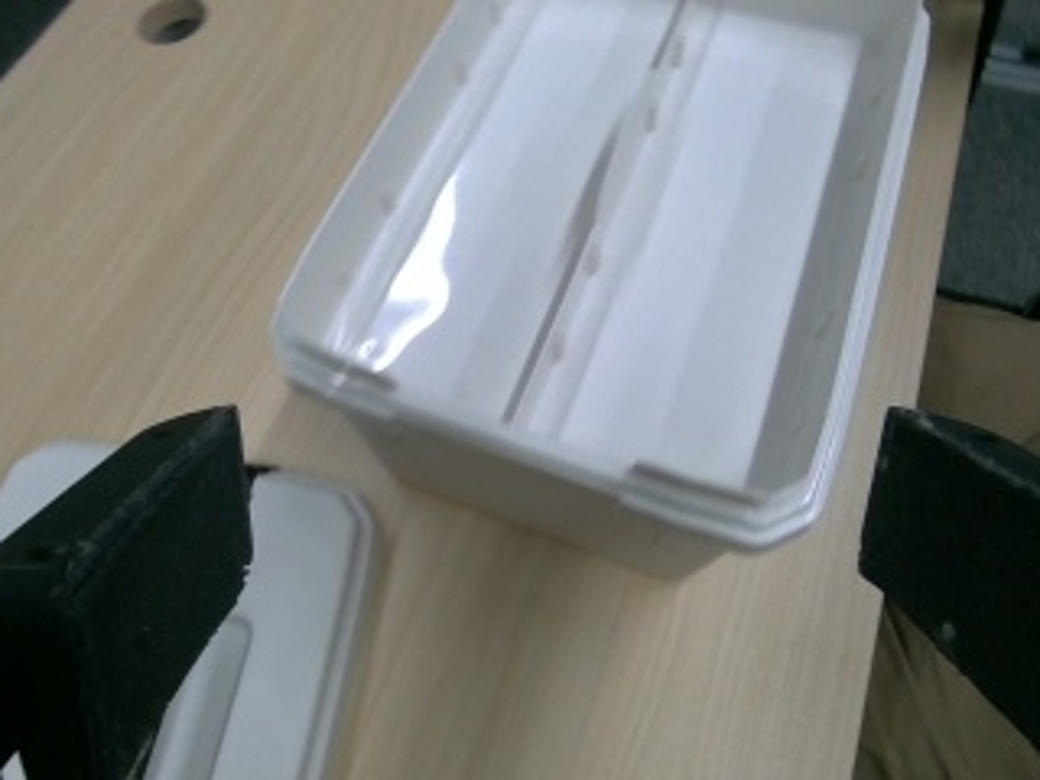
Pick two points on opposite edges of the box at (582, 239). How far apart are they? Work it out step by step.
Real size ≈ 18.7 cm
Edge pixels: (348, 185), (874, 307)
Size in pixels = √((874 − 348)² + (307 − 185)²) = 540 px
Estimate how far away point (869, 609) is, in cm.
30.3
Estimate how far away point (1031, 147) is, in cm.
114.9
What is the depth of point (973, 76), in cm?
43.6
